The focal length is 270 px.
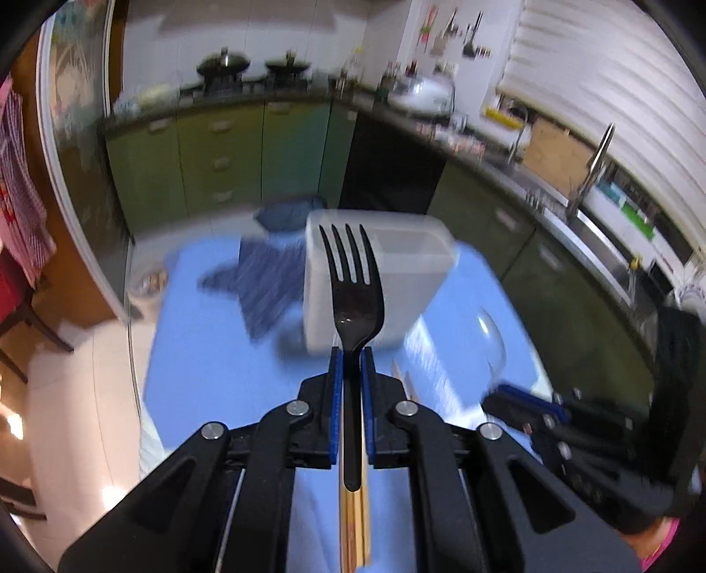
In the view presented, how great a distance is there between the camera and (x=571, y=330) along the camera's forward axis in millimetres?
612

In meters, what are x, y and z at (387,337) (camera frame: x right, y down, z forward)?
(0.046, 0.059, 0.332)

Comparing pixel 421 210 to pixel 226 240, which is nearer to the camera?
pixel 226 240

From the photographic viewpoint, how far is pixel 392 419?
0.075 metres

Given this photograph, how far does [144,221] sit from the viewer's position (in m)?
1.221

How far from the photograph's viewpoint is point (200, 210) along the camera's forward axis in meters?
1.404

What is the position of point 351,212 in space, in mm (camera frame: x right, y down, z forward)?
(5, -446, 1521)

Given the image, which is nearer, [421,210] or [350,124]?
[421,210]

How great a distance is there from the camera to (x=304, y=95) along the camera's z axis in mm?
1187

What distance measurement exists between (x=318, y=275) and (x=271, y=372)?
0.137 m

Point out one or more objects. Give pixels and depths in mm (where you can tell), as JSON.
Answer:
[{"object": "black plastic fork", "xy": [354, 288], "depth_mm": 137}, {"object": "white utensil holder", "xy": [397, 268], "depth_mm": 229}, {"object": "sink", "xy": [602, 246]}]

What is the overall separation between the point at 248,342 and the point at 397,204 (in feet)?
3.338

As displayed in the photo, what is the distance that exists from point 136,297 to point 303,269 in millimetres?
954

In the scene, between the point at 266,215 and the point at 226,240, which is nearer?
the point at 226,240

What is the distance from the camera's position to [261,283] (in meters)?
0.379

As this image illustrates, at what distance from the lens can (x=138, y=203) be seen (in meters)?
1.115

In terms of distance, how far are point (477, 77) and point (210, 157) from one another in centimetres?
152.8

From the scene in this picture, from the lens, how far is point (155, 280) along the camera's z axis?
1.005 meters
